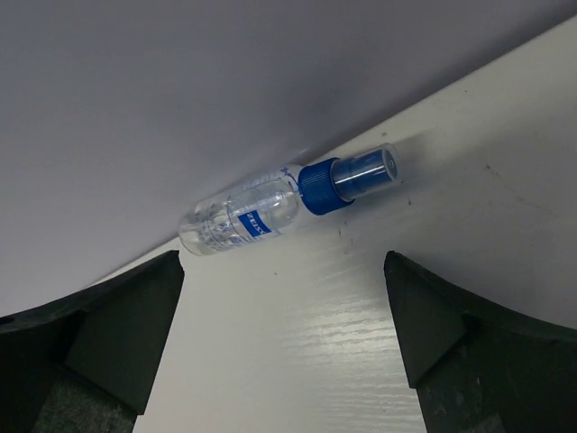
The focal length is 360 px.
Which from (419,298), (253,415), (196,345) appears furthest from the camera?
(196,345)

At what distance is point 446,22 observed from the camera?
4.45 inches

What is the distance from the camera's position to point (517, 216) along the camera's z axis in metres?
0.122

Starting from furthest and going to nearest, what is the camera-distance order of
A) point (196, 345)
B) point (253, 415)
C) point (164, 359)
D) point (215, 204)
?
point (164, 359) → point (196, 345) → point (253, 415) → point (215, 204)

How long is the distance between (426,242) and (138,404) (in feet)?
0.383

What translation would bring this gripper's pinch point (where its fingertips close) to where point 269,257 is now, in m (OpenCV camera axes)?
(-0.009, 0.005, 0.047)

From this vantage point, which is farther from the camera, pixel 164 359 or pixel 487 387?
pixel 164 359

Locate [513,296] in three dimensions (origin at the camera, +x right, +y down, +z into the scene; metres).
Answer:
(0.076, 0.029, 0.122)

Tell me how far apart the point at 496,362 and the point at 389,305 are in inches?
3.41

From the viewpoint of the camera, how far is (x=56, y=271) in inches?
10.26

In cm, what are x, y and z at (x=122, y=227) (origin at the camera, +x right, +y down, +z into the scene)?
(-10.8, 0.9, 21.8)

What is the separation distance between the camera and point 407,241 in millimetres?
147

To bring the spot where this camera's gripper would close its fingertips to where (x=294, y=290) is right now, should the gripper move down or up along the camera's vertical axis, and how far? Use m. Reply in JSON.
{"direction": "down", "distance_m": 0.021}

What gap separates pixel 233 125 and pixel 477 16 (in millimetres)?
94

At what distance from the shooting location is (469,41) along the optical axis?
122 millimetres

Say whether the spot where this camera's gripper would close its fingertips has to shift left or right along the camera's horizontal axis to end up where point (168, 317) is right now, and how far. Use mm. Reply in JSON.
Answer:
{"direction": "left", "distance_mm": 43}

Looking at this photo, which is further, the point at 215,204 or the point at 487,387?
the point at 215,204

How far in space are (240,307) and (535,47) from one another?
0.606 feet

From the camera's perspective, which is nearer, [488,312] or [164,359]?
[488,312]

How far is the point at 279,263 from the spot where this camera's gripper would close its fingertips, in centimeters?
4.3

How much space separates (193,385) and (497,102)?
0.243 meters

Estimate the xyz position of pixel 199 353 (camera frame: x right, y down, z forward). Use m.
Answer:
(-0.065, 0.093, 0.236)

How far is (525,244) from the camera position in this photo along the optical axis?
120 millimetres

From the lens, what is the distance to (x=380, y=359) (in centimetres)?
15.4

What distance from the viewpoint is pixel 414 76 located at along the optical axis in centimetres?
13.4

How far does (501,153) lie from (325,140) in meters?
0.074

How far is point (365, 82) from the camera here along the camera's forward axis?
13.4cm
